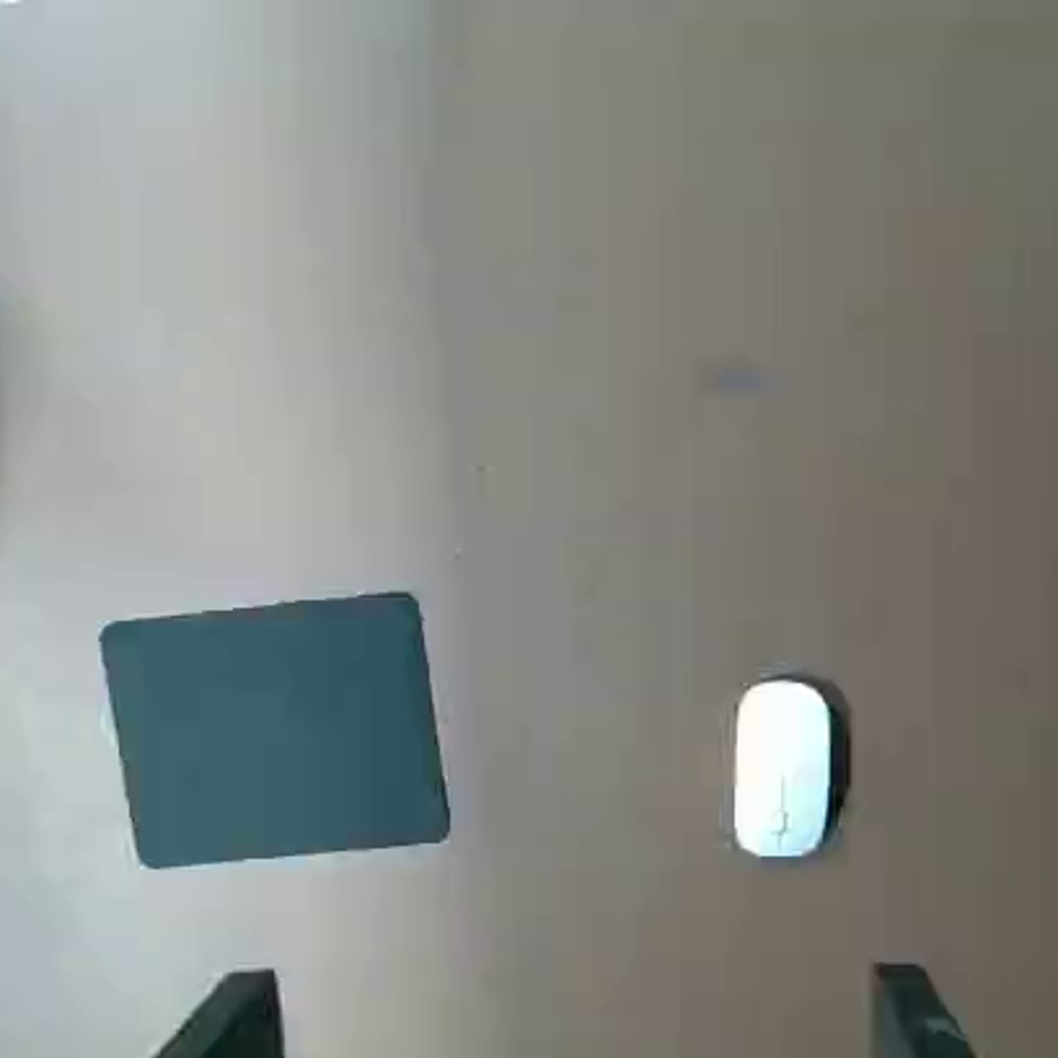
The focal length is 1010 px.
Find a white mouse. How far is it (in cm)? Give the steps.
Position in the image: (782, 766)
Endpoints: (781, 857), (787, 681)
Size in pixels = sqrt((787 - 781)^2 + (857 - 681)^2) = 176 px
Physical size: about 10.9 cm
Depth = focal length * physical size / size in pixels = 1010 * 10.9 / 176 = 62.6 cm
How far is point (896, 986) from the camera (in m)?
0.135
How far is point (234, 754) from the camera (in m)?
0.641
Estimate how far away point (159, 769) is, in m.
0.644
